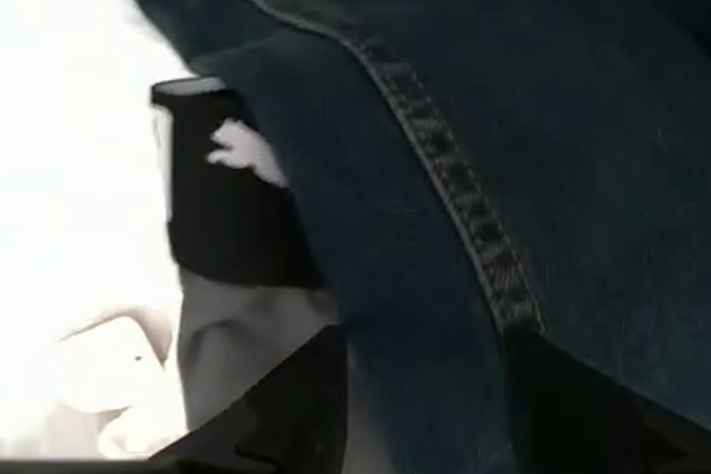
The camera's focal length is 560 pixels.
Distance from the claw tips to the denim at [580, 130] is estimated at 2.5 inches.
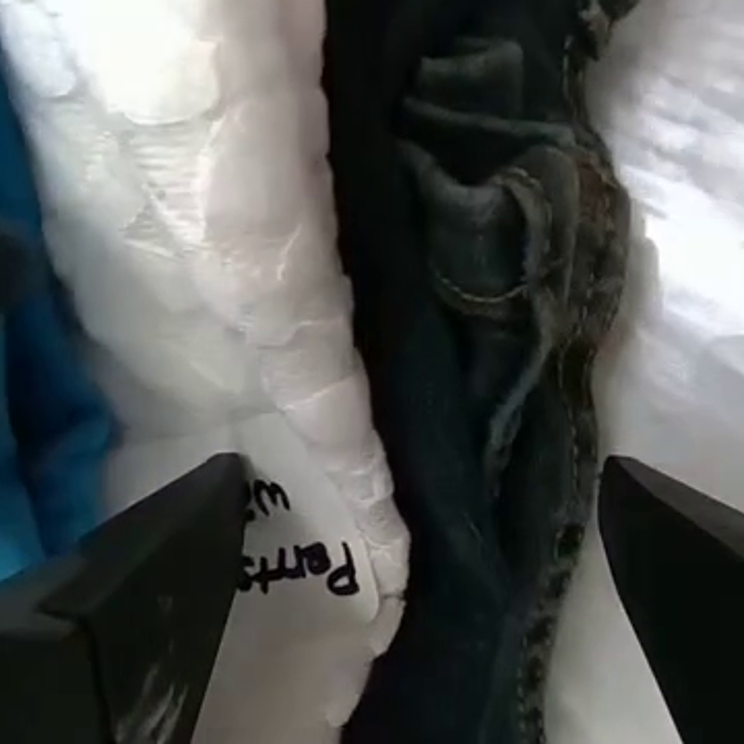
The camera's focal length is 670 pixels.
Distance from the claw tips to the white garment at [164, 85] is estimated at 2.8 inches.
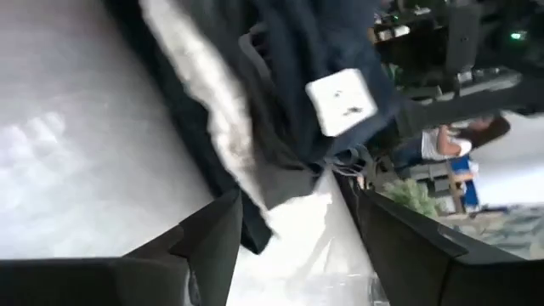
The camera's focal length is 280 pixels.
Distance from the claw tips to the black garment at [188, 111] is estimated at 5.6 inches.
